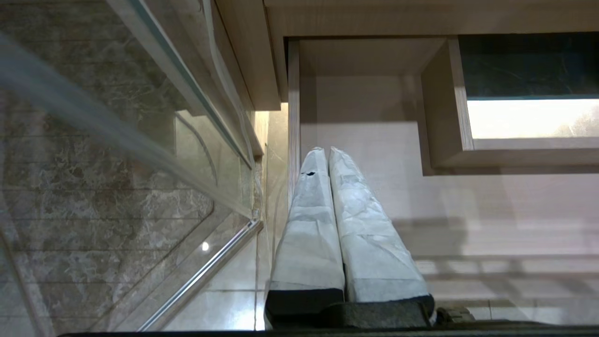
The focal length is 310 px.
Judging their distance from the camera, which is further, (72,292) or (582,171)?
(72,292)

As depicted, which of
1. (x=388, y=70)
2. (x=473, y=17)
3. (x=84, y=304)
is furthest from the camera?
(x=84, y=304)

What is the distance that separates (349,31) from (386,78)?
151 mm

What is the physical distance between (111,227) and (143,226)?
66 millimetres

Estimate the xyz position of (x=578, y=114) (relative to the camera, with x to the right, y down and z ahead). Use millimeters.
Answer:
(447, -87, 482)

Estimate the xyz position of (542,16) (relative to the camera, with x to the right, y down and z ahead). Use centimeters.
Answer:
(27.4, -17.2, 34.0)

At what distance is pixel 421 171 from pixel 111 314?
62.1 centimetres

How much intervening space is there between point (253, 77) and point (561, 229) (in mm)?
497

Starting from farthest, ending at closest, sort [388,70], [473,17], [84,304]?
1. [84,304]
2. [388,70]
3. [473,17]

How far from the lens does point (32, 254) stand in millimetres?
601

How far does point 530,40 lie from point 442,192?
1.029 feet

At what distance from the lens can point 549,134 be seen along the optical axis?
1.555 ft

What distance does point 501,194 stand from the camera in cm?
44.6

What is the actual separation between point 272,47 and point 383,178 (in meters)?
0.241

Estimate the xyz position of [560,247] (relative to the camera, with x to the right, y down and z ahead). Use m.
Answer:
(0.374, 0.112, 0.430)

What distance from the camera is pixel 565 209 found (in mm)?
443

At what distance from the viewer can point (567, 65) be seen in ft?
1.646

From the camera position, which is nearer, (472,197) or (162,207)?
(472,197)

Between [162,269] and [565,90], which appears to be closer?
[565,90]

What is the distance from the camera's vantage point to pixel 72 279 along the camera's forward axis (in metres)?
0.588

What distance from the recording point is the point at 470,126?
37.3cm

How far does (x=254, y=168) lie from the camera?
632mm

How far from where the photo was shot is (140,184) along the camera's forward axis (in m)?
0.641
